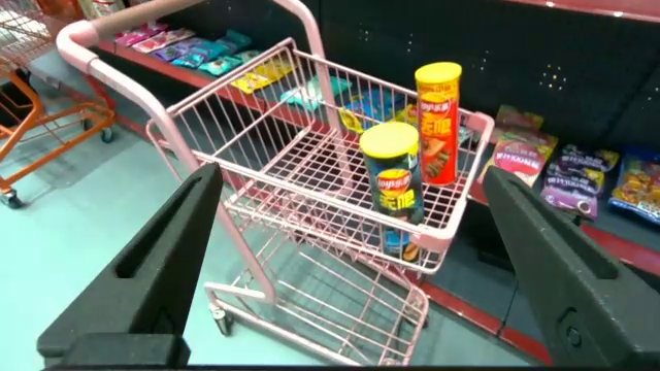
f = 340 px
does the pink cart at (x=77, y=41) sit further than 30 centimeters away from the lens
Yes
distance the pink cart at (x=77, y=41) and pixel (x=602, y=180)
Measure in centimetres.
Around 100.9 centimeters
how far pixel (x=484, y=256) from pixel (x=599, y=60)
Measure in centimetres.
Around 60.8 centimeters
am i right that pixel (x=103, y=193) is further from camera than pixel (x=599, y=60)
Yes
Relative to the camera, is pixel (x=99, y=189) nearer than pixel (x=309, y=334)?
No
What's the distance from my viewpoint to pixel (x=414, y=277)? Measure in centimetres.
Around 106.5 centimeters
